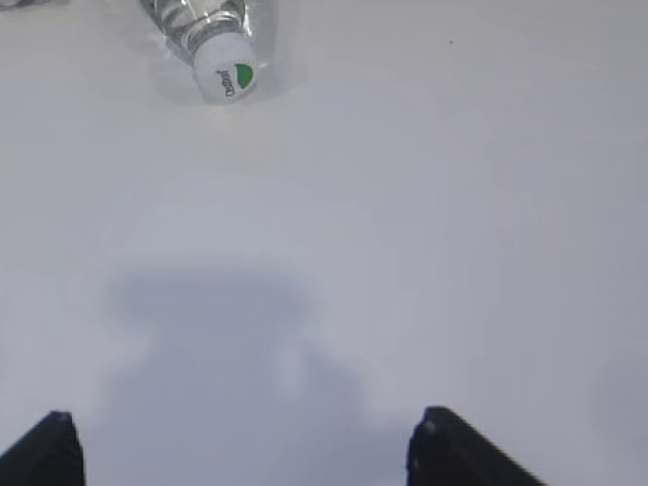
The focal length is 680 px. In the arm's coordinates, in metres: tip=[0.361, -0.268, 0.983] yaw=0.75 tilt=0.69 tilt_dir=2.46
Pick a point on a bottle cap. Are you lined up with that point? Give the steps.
Bottle cap: at (225, 71)
Spot straight below the gripper: (282, 449)
Offset right in the picture ~ -0.024 m
Offset up in the picture ~ 0.189 m
Picture right, in the arm's axes = (cos(yaw), sin(yaw)) = (cos(0.75), sin(0.75)) = (0.732, 0.682)
Picture up, in the arm's axes = (-sin(yaw), cos(yaw)) = (-0.682, 0.732)
Move = offset right * picture right + offset up * picture up = -0.024 * (0.732, 0.682) + 0.189 * (-0.682, 0.732) = (-0.146, 0.122) m
New position = tip + move = (0.361, -0.268) + (-0.146, 0.122) = (0.215, -0.146) m
Length of the move = sqrt((-0.146)**2 + 0.122**2) = 0.190 m
Lined up (within 0.02 m)? 0.190 >= 0.02, so no
